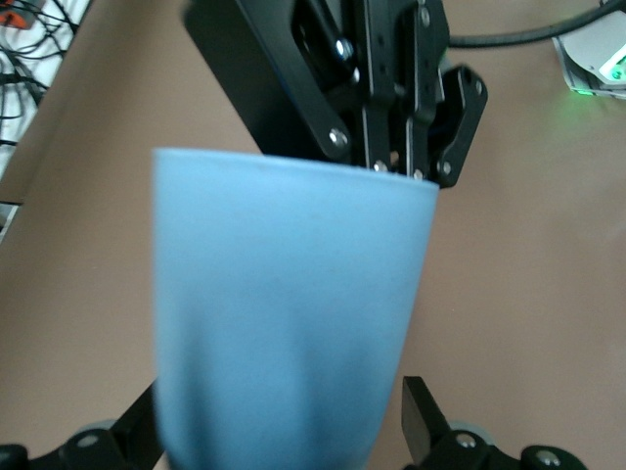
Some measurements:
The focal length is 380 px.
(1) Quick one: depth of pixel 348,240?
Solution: About 10.0 centimetres.
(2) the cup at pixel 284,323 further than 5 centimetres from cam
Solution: Yes.
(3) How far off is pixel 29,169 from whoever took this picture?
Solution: About 52.6 centimetres.
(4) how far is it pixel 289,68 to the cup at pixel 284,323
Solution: About 7.9 centimetres.
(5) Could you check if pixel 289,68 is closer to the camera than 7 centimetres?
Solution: No.
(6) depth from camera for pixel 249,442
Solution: About 10.8 centimetres.
